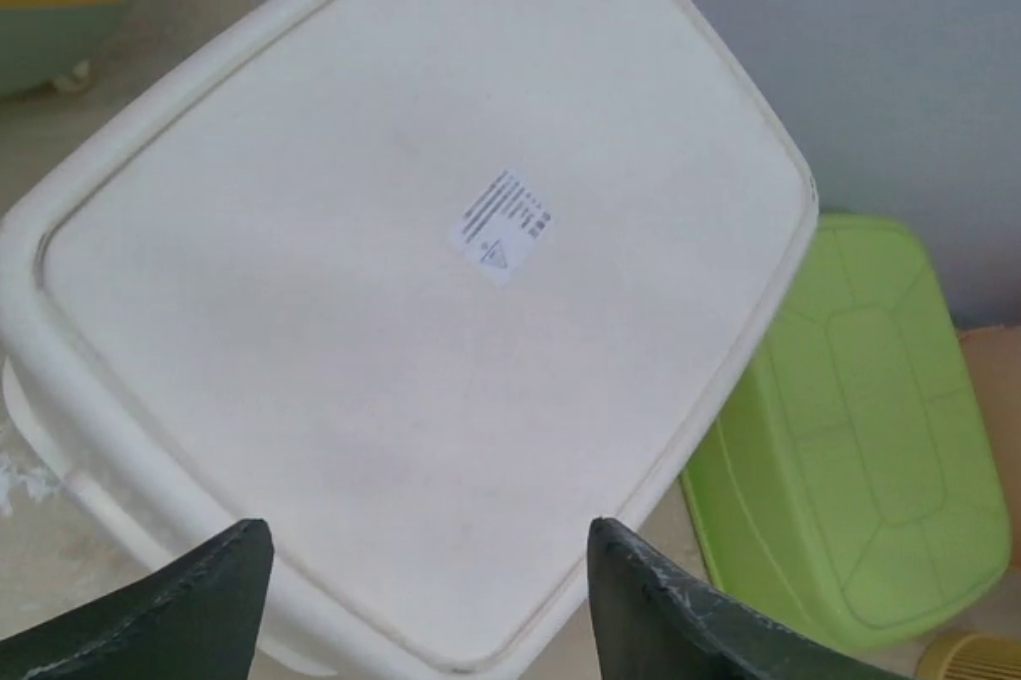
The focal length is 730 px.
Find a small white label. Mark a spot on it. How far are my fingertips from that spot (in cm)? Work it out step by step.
Where the fingertips would meet: at (433, 530), depth ≈ 14.8 cm
Small white label: at (502, 223), depth ≈ 29.2 cm
Ahead = object depth - fingertip depth = 29.2 - 14.8 = 14.4 cm
Right of the fingertips ≈ 2.0 cm
Down from the fingertips ≈ -10.0 cm
Distance = √(ahead² + right² + down²) = √(14.4² + 2.0² + (-10.0)²) = 17.6 cm
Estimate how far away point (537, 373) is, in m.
0.29
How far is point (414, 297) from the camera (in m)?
0.27
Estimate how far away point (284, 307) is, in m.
0.25
